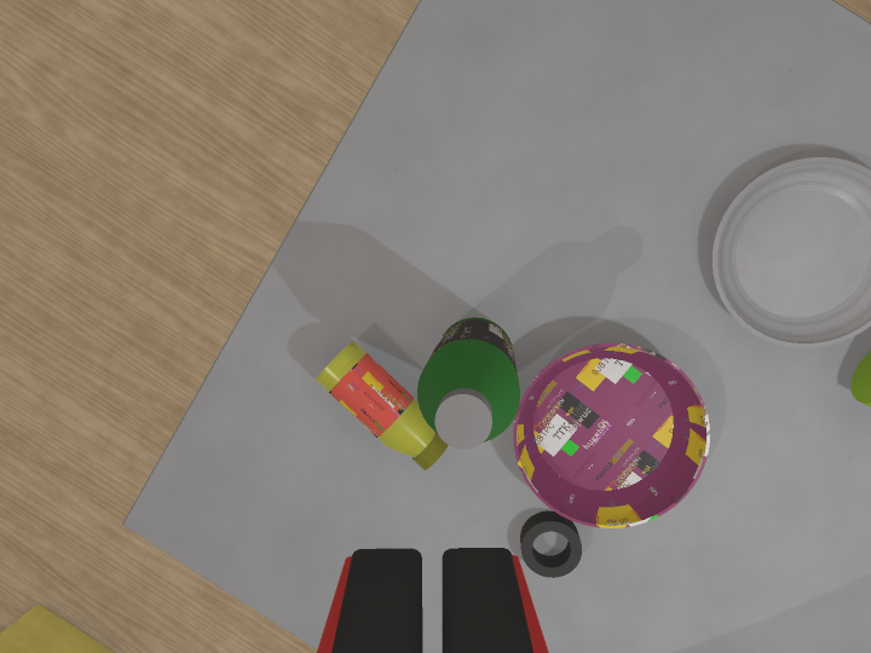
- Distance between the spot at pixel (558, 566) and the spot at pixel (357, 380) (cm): 22.9
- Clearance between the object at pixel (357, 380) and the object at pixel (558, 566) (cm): 9.9
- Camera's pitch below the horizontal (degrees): 80
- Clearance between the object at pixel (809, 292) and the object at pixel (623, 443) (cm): 5.9
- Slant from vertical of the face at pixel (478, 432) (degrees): 90
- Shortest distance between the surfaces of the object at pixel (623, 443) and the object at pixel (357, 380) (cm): 5.4
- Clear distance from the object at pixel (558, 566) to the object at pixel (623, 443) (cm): 1.6
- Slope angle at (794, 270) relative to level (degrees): 0
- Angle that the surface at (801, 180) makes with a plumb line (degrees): 61
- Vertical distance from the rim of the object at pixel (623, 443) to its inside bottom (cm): 3.1
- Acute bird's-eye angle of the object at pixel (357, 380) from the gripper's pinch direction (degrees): 44
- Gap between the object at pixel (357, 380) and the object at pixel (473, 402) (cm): 2.6
